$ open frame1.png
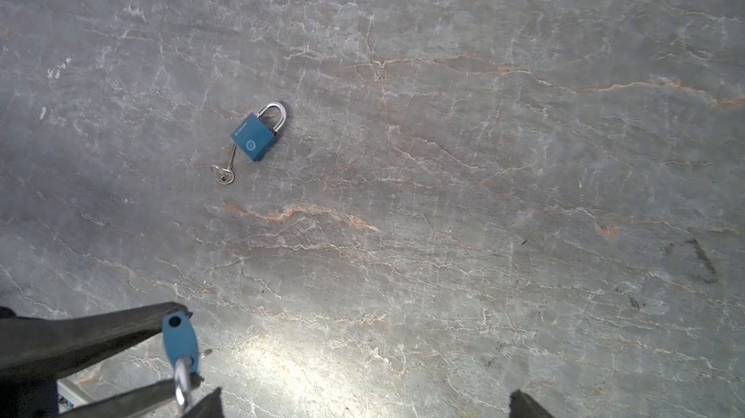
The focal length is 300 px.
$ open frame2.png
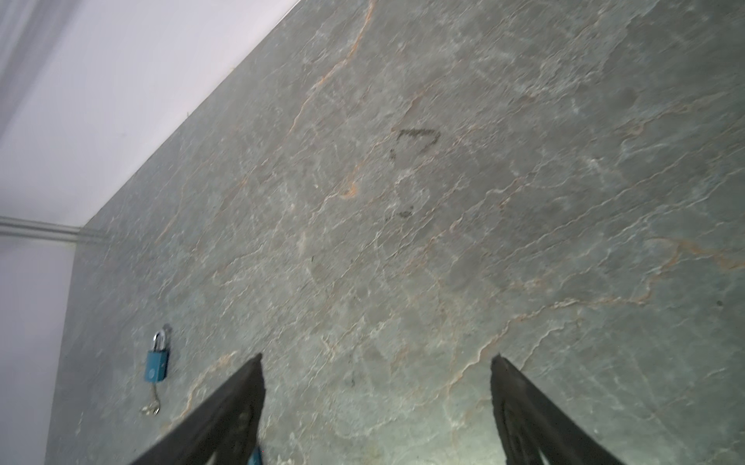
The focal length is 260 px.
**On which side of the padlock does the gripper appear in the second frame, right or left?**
Right.

